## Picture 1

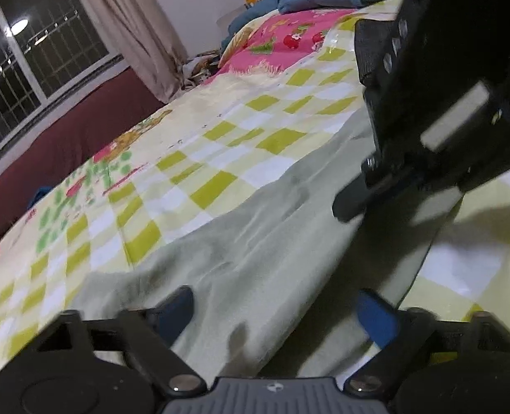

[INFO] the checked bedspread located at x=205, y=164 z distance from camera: 441 millimetres
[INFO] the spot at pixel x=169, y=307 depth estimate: 114 millimetres
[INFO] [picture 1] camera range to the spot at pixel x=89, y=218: 505 millimetres
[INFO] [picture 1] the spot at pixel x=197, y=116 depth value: 713 millimetres
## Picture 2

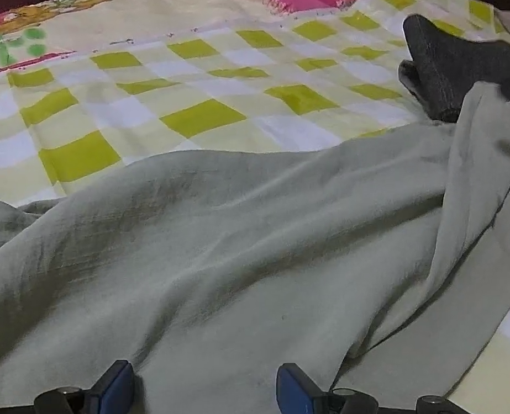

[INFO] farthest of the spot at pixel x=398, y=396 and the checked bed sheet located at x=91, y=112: the checked bed sheet located at x=91, y=112
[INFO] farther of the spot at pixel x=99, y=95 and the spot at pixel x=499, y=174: the spot at pixel x=99, y=95
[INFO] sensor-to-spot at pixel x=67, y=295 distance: 166 millimetres
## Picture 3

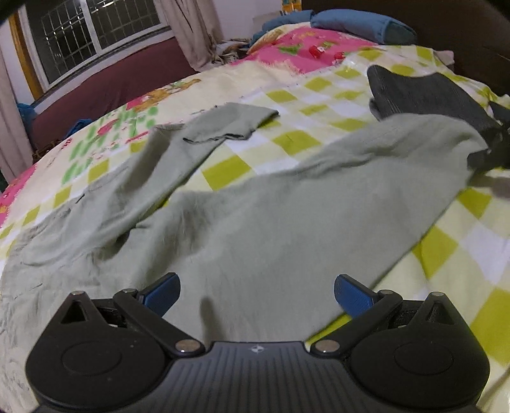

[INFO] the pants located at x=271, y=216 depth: 218 millimetres
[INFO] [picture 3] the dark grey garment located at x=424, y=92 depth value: 298 millimetres
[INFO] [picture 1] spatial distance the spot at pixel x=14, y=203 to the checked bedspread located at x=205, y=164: 2034 millimetres
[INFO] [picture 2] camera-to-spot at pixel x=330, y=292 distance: 187 millimetres
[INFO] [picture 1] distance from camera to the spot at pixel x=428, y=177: 131 millimetres
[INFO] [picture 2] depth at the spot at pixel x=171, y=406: 137 millimetres
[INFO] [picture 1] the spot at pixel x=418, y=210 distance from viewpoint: 183 millimetres
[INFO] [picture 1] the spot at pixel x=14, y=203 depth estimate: 1677 millimetres
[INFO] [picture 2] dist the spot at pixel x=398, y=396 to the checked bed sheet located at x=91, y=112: 323 millimetres
